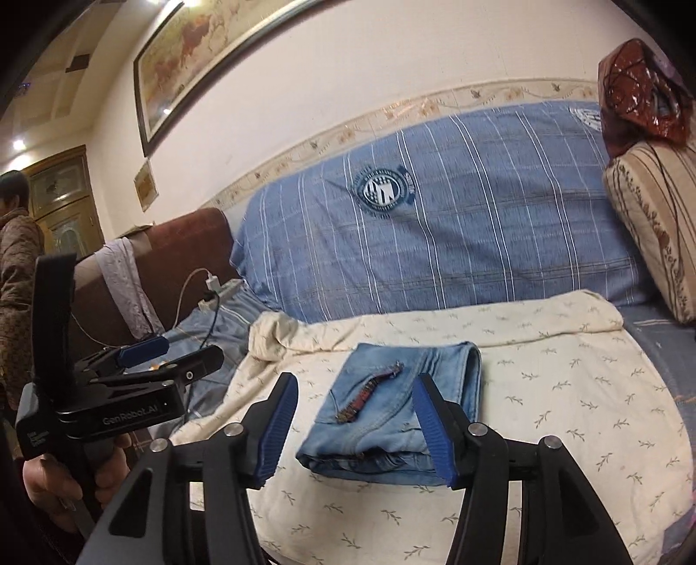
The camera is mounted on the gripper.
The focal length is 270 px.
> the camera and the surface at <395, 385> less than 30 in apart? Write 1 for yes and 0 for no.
1
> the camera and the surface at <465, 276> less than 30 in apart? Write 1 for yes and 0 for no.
1
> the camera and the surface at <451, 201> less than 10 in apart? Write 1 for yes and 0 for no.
0
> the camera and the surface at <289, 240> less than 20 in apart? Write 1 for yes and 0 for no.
0
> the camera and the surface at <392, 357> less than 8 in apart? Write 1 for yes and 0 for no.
0
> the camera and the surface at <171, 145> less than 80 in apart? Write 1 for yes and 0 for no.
1
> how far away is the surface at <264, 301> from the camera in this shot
30.4 in
